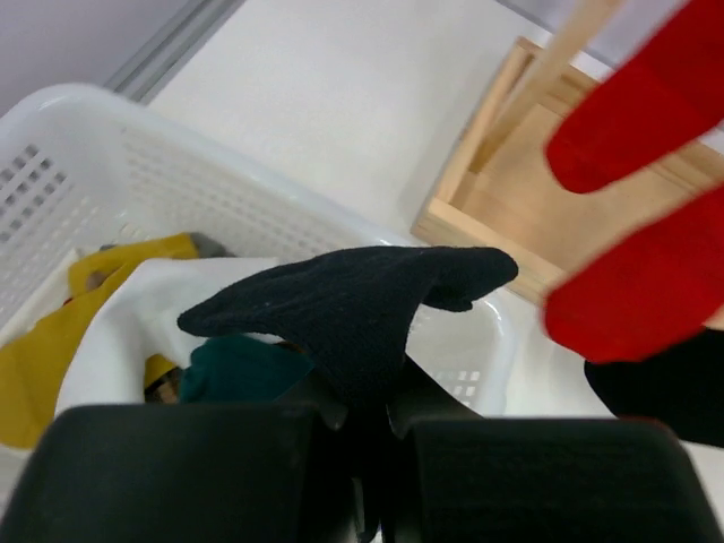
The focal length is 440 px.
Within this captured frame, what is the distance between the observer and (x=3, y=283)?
29.1 centimetres

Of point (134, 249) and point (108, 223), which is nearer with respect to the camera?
point (134, 249)

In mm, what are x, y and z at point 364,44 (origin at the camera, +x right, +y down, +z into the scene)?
(-3, -244, 472)

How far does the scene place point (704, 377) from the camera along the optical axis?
0.40 metres

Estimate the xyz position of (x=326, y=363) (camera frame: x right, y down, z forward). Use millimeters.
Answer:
(-9, 19, 94)

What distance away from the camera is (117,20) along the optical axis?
0.42 metres

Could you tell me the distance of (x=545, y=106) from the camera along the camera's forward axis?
1.592 ft

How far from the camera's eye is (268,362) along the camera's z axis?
0.895ft

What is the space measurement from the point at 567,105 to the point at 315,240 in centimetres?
34.2

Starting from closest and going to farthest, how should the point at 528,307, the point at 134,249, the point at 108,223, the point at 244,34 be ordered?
the point at 134,249
the point at 108,223
the point at 528,307
the point at 244,34

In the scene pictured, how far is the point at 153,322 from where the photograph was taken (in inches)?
10.48

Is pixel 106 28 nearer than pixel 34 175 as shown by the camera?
No

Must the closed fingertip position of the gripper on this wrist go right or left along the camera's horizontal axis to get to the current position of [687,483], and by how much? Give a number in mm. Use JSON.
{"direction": "right", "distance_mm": 21}

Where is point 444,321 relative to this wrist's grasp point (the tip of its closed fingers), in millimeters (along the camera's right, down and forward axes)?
(54, 16, 168)

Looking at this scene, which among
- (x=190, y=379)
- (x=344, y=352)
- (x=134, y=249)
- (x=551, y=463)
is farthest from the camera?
(x=134, y=249)

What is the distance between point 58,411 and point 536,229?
1.347ft

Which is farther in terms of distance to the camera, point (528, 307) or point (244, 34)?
point (244, 34)

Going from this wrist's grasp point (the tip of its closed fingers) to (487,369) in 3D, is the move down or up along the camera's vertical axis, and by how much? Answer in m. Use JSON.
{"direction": "down", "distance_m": 0.042}

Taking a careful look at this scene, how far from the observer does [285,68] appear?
0.44 meters

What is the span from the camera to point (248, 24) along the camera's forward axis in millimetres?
450

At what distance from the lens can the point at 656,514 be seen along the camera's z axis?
0.095 feet

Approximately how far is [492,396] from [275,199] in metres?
0.18

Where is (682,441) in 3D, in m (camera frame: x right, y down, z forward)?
(0.287, 0.154, 0.398)

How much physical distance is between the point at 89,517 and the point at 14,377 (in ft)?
1.10

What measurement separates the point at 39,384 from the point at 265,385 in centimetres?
15.4

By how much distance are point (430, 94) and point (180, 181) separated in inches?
11.13

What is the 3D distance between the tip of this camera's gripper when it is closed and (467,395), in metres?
0.15
